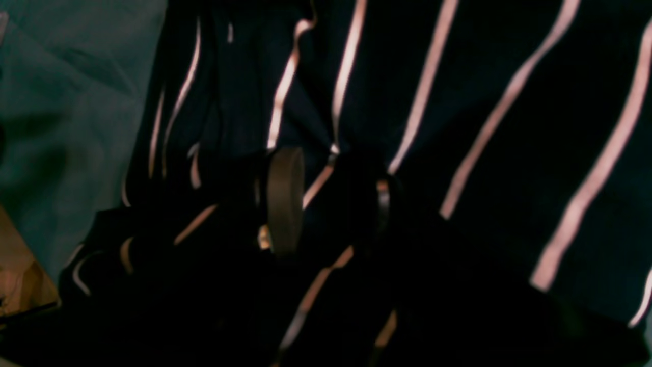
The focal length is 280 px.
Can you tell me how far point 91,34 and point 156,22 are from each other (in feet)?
0.217

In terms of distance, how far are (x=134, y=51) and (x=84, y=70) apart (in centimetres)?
5.8

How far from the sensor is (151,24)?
0.590ft

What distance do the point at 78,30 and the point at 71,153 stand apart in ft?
0.302

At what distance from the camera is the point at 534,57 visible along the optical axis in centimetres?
9.6

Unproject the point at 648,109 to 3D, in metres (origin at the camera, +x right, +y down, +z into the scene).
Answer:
(0.096, -0.022, 0.081)

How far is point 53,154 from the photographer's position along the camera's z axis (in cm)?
22.4

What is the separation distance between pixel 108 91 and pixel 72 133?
0.052m

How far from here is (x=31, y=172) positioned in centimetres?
23.0

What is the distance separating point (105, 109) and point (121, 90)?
0.023 meters

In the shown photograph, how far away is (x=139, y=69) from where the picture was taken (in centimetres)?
18.4

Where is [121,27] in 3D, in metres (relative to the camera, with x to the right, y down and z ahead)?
(-0.141, -0.107, 0.190)

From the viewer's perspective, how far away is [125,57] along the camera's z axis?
0.189 m

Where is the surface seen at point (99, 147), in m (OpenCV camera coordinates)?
(-0.168, -0.027, 0.205)

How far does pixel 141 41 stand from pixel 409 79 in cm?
18.1

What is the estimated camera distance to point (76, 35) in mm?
205

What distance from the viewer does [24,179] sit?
0.757ft

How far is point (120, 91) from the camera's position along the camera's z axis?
0.193 meters
